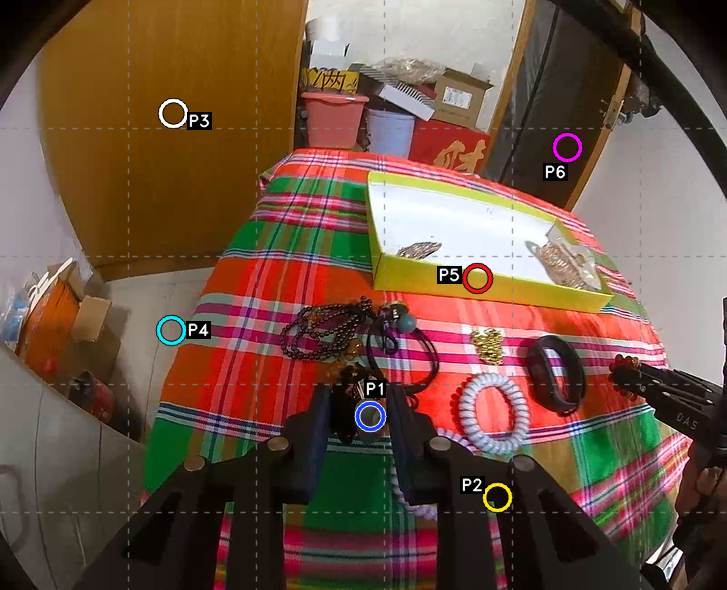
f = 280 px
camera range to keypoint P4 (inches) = 27.3
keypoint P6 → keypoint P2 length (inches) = 87.6
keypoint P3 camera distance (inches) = 16.5
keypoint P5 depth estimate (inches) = 7.7
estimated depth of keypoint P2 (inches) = 2.4
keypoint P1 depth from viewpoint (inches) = 4.2
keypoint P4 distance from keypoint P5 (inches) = 32.3
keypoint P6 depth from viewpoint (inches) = 50.3
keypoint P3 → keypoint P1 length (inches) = 30.0
